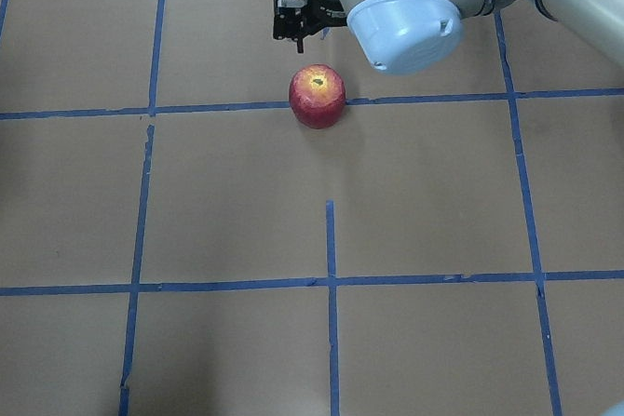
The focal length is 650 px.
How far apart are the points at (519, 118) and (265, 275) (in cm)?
38.7
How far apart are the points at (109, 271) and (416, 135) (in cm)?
42.6
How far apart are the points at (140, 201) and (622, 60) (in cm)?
62.1
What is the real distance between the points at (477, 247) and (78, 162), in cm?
52.8
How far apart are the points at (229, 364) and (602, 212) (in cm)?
48.5
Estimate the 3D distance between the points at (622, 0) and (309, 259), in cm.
51.0
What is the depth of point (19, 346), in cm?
77.3
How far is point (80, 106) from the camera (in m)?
0.904
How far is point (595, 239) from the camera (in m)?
0.791
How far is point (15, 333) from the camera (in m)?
0.777
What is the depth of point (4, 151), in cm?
87.6
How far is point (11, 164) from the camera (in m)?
0.870
